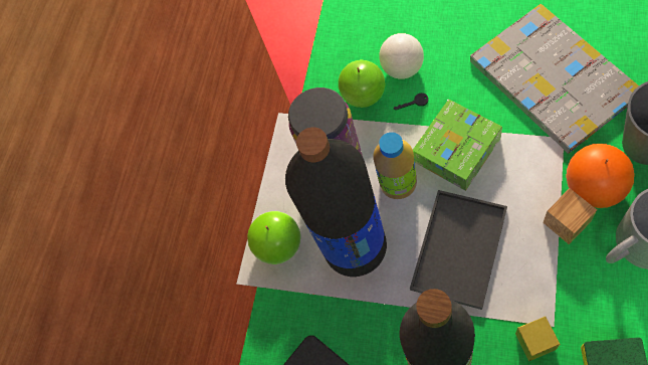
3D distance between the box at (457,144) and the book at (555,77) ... 185 mm
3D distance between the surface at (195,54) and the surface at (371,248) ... 620 mm
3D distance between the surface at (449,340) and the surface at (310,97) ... 373 mm
